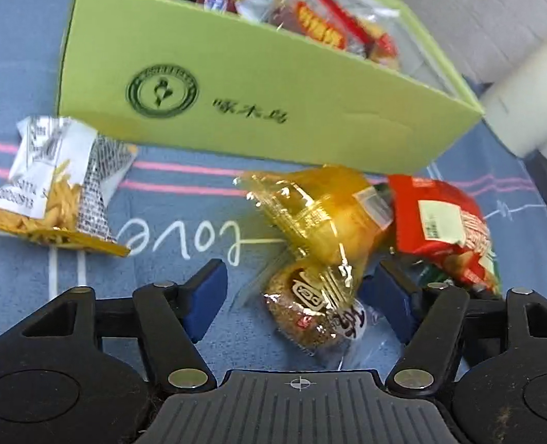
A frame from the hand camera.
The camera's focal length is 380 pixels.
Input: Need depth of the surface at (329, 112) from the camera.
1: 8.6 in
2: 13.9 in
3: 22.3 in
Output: 1
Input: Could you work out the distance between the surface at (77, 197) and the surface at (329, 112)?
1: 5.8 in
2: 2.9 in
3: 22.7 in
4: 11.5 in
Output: 1
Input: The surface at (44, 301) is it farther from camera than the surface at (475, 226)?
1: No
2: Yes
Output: 1
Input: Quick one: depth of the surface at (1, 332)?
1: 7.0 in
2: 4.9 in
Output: 2
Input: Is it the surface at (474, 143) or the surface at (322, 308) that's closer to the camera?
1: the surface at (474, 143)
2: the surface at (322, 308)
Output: 2
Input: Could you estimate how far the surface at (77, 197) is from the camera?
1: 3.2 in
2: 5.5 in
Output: 2
